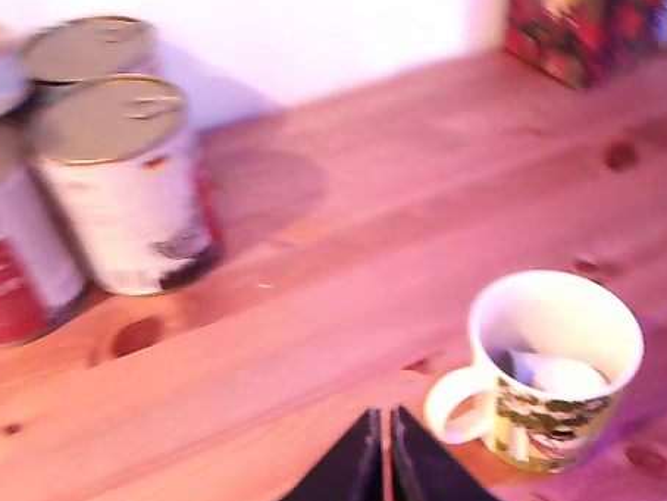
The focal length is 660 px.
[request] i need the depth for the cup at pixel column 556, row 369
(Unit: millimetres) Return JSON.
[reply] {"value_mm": 364}
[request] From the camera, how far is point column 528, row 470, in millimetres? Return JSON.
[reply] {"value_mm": 350}
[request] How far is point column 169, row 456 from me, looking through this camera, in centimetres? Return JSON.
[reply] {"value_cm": 38}
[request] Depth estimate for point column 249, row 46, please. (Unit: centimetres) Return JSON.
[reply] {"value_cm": 60}
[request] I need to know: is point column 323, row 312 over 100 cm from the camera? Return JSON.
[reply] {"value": false}
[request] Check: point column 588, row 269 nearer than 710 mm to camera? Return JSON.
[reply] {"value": true}
